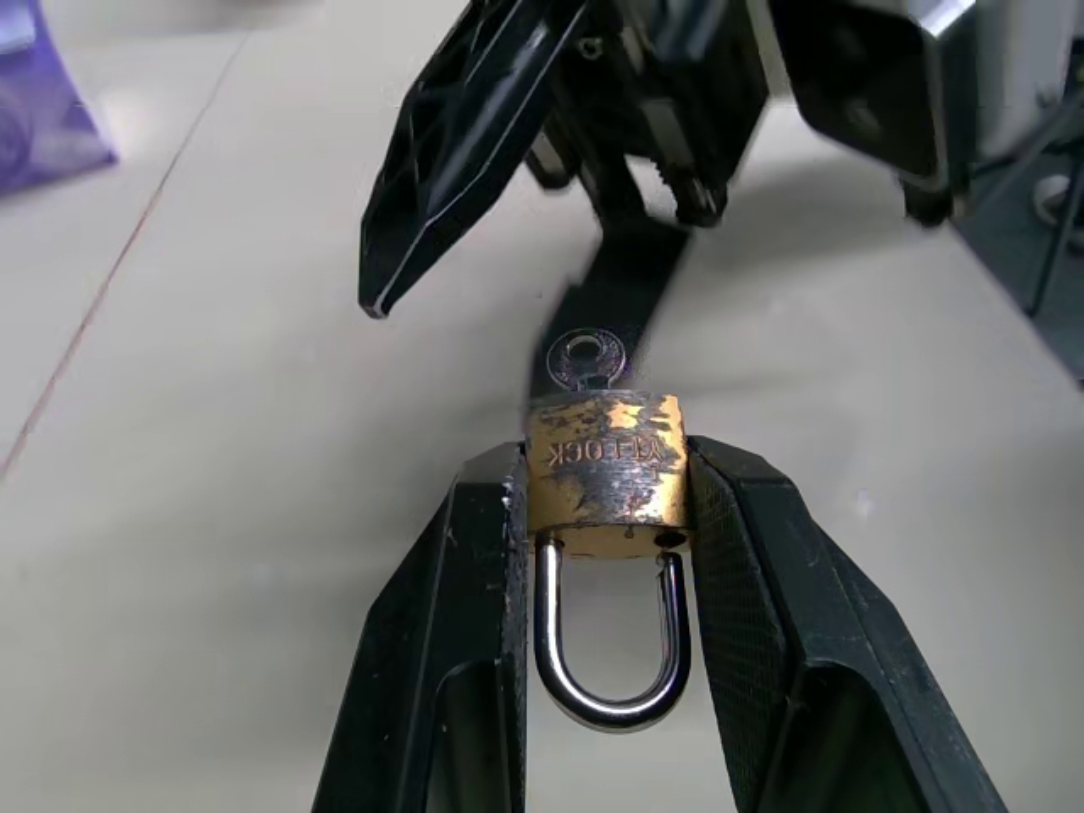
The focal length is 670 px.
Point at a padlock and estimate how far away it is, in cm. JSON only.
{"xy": [607, 458], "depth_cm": 9.3}
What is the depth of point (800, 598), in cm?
6.3
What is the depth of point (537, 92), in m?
0.10
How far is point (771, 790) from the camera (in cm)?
6.6
